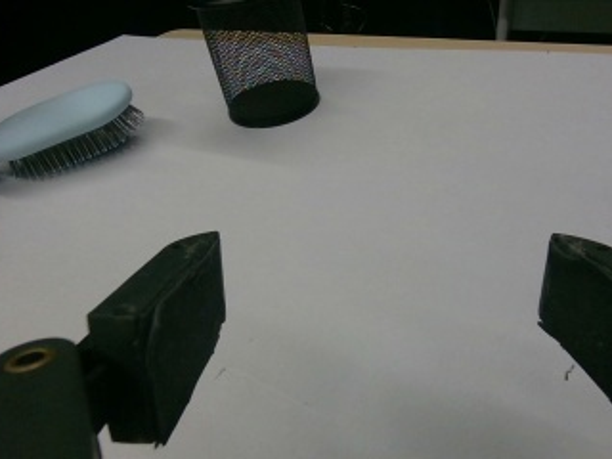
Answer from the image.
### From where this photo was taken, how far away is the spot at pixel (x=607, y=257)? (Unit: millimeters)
Approximately 77 millimeters.

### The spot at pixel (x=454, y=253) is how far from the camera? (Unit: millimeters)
Approximately 210 millimeters.

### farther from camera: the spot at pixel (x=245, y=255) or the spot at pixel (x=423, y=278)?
The spot at pixel (x=245, y=255).

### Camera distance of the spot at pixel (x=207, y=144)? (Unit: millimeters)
Approximately 347 millimeters.

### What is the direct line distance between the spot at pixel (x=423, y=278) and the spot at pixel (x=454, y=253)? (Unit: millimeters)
Approximately 23 millimeters.

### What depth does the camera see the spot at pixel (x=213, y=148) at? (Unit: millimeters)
Approximately 342 millimeters.

